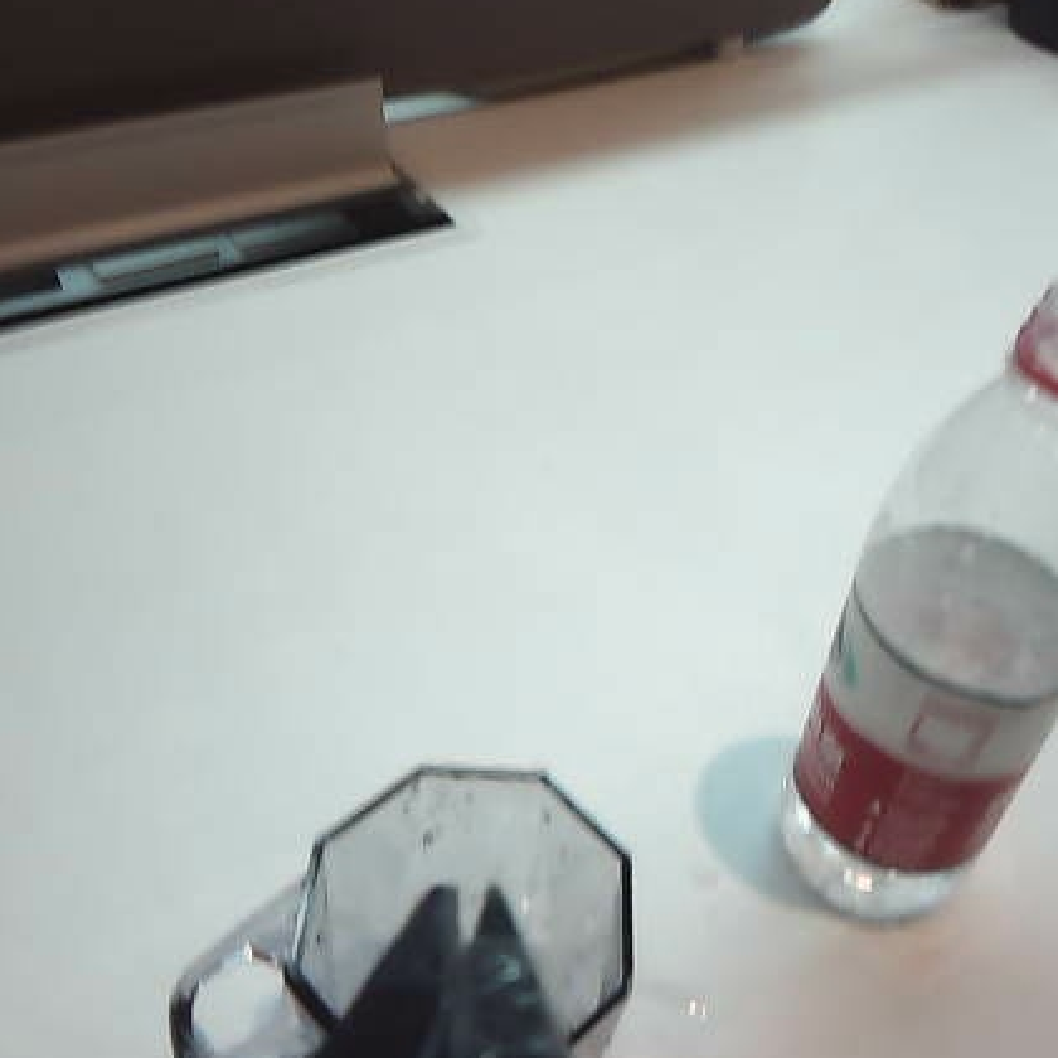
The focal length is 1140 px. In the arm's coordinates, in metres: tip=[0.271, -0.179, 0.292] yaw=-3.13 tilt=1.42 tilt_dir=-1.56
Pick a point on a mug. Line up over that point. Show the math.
Mug: pixel (379, 875)
Where the gripper would land: below the image
Gap right in the image ≈ -0.038 m
Gap up in the image ≈ 0.119 m
Image right, in the arm's axes = (cos(yaw), sin(yaw)) = (cos(-3.13), sin(-3.13)) = (-1.000, -0.012)
Image up, in the arm's axes = (-sin(yaw), cos(yaw)) = (0.012, -1.000)
Move = gap right × image right + gap up × image up = -0.038 × (-1.000, -0.012) + 0.119 × (0.012, -1.000) = (0.039, -0.119) m
Goal = tip + move = (0.271, -0.179) + (0.039, -0.119) = (0.310, -0.298) m
Length of the move = √(0.039² + (-0.119)²) = 0.125 m
Lined up before moving (within 0.02 m)? 0.125 ≥ 0.02, so no
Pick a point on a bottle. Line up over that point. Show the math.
Bottle: pixel (961, 676)
Where the gripper would land: below the image
Gap right in the image ≈ 0.110 m
Gap up in the image ≈ 0.153 m
Image right, in the arm's axes = (cos(yaw), sin(yaw)) = (cos(-3.13), sin(-3.13)) = (-1.000, -0.012)
Image up, in the arm's axes = (-sin(yaw), cos(yaw)) = (0.012, -1.000)
Move = gap right × image right + gap up × image up = 0.110 × (-1.000, -0.012) + 0.153 × (0.012, -1.000) = (-0.108, -0.154) m
Goal = tip + move = (0.271, -0.179) + (-0.108, -0.154) = (0.163, -0.333) m
Length of the move = √((-0.108)² + (-0.154)²) = 0.188 m
Lined up before moving (within 0.02 m)? 0.188 ≥ 0.02, so no
